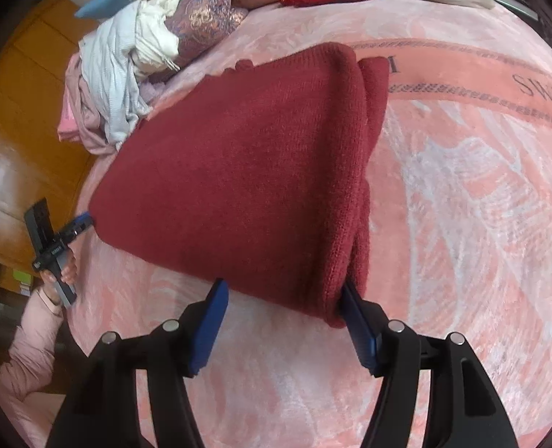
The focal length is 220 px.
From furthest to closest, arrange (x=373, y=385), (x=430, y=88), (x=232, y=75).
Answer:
(x=232, y=75) → (x=430, y=88) → (x=373, y=385)

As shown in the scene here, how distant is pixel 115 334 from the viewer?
63mm

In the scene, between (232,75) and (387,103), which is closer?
(387,103)

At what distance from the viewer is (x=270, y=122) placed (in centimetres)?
18.6

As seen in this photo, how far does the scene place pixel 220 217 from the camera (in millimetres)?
180

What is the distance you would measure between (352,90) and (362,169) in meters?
0.078

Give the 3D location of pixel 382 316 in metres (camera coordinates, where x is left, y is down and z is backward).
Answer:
(-0.043, 0.037, -0.077)

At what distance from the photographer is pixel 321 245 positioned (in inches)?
4.98

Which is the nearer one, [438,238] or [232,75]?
[438,238]

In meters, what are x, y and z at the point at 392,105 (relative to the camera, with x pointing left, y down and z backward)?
(-0.105, -0.109, -0.163)

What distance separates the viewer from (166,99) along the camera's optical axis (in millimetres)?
446

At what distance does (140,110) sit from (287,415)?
2.186ft

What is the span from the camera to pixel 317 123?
16.2 cm

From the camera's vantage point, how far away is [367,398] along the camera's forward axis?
0.102 meters

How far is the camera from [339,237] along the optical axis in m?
0.117

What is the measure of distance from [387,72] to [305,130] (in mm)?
115

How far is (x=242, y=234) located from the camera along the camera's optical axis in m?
0.166

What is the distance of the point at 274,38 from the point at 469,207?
438 mm

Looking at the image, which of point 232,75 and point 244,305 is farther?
point 232,75

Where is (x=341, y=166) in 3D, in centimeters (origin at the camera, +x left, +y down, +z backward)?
(-4.1, -3.6, -13.4)

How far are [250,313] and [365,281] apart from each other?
89 millimetres

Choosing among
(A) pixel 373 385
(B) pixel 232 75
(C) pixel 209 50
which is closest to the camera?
(A) pixel 373 385

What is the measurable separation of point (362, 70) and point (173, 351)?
9.67 inches
